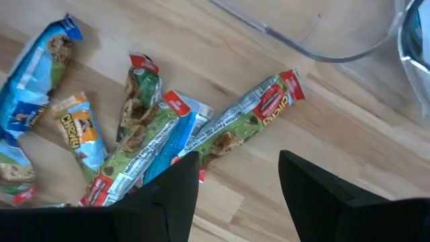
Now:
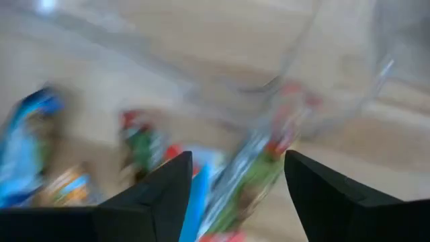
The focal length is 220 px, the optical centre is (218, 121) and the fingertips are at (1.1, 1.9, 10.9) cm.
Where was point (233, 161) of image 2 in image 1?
[221, 114]
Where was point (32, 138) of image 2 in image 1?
[52, 58]
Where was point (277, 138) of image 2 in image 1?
[262, 107]
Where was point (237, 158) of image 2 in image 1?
[226, 112]
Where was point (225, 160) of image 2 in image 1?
[212, 112]
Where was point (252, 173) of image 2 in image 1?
[234, 126]
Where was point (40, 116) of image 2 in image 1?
[62, 41]
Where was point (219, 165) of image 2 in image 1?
[208, 115]
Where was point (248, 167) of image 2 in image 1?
[233, 121]
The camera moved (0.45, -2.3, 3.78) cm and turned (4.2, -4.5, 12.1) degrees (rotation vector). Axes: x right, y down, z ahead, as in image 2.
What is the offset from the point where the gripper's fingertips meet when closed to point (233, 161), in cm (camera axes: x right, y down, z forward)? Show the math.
Match in image 1: (221, 114)
Lens distortion: small
Corrected for the turn = (221, 114) rotated by (-4.2, 4.5, -12.1) degrees = (238, 128)
Shift in y = 128 - 161 = -33 px
Pixels from centre = 128 - 121 = 7 px
Depth = (focal length * move down - pixels from centre * move ahead) / shift = (220 * (-2.3) - 7 * 3.78) / (-33) = (-506 - 26.46) / (-33) = -532.46 / (-33) = 16.1 cm
Right of the camera = (x - centre x) * depth / focal length = (233 - 218) * 16.1 / 220 = 1.1 cm
Down from the camera = (y - centre y) * depth / focal length = (161 - 121) * 16.1 / 220 = 2.9 cm
From the fingertips = (right, down, depth) - fingertips = (1.1, 2.9, 16.1) - (1.1, 1.9, 10.9) = (0.0, 1.0, 5.2) cm
Would the fingertips close on that exact spot? no
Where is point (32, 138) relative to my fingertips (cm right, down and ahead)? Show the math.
Match in image 1: (52, 58)
Lens distortion: small
Corrected for the turn = (52, 58) rotated by (-4.2, 4.5, -12.1) degrees = (72, 110)
Shift in x = 72 - 32 = 40 px
Pixels from centre = 72 - 218 = -146 px
Depth = (focal length * move right - pixels from centre * move ahead) / shift = (220 * 0.45 - (-146) * 3.78) / 40 = (99 - (-551.88)) / 40 = 650.88 / 40 = 16.3 cm
Right of the camera ≈ -14.0 cm
Down from the camera ≈ 1.3 cm
From the fingertips = (right, down, depth) - fingertips = (-14.0, 1.3, 16.3) - (1.1, 1.9, 10.9) = (-15.1, -0.6, 5.4) cm
Would the fingertips close on that exact spot? no
